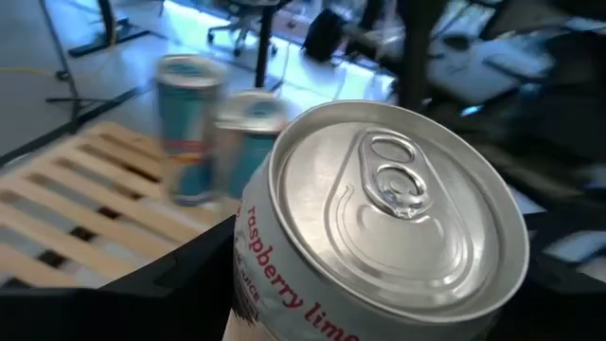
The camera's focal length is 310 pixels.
point-to-point distance point column 133, row 242–point column 54, row 168 (centimeters) ... 12.5
estimated depth of the raspberry-lime can at column 379, row 227 (centimeters) ... 6.5
depth at point column 588, row 156 (centimeters) ... 24.9
point column 66, row 152 depth beyond point column 133, row 242 (centimeters) ... 5.5
camera-to-point column 54, row 168 distance (centimeters) ... 30.0
